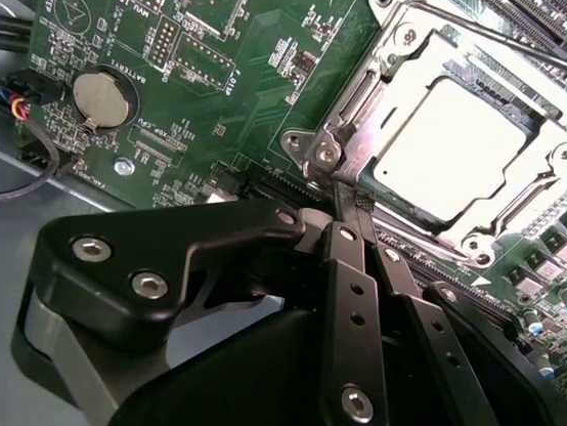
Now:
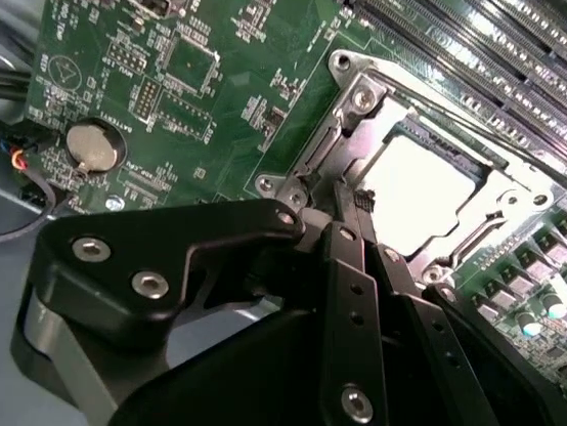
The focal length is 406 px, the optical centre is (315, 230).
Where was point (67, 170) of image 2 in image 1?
[71, 129]
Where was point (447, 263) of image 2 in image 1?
[489, 231]
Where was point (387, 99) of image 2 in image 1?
[433, 37]
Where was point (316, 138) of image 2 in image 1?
[352, 85]
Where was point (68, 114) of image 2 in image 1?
[74, 62]
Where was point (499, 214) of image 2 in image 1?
[549, 173]
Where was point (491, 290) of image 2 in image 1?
[535, 261]
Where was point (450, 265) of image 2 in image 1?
[493, 233]
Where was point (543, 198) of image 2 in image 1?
out of view
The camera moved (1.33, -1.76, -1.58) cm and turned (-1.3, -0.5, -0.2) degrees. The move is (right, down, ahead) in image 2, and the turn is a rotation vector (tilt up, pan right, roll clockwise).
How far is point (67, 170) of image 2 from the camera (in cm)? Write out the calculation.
In image 1: (71, 129)
Lens distortion: small
Corrected for the turn = (71, 129) rotated by (1.3, 0.5, 0.2) degrees = (75, 119)
Disparity in y = 119 - 170 = -51 px
Pixels from centre = 119 - 230 = -111 px
Depth = (focal length * move down - pixels from centre * move ahead) / disparity = (406 * (-1.76) - (-111) * (-1.58)) / (-51) = (-714.56 - 175.38) / (-51) = -889.94 / (-51) = 17.4 cm
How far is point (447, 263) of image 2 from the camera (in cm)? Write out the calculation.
In image 1: (489, 231)
Lens distortion: small
Corrected for the turn = (489, 231) rotated by (1.3, 0.5, 0.2) degrees = (493, 222)
Disparity in x = 493 - 447 = 46 px
Pixels from centre = 493 - 315 = 178 px
Depth = (focal length * move right - pixels from centre * move ahead) / disparity = (406 * 1.33 - 178 * (-1.58)) / 46 = (539.98 - (-281.24)) / 46 = 821.22 / 46 = 17.9 cm
